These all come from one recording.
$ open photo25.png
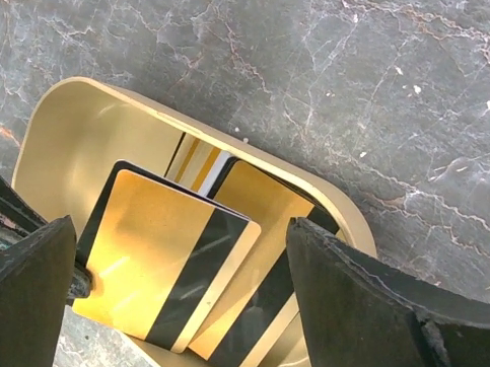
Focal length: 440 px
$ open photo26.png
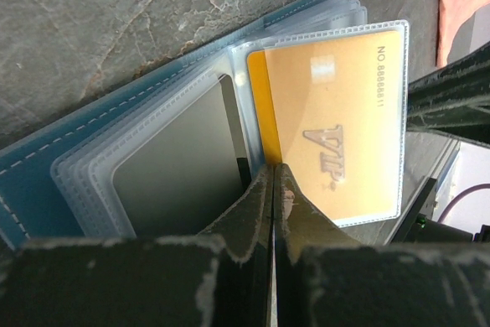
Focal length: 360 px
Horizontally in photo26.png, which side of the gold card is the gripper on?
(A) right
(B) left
B
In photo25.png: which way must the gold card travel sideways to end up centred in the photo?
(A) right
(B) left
A
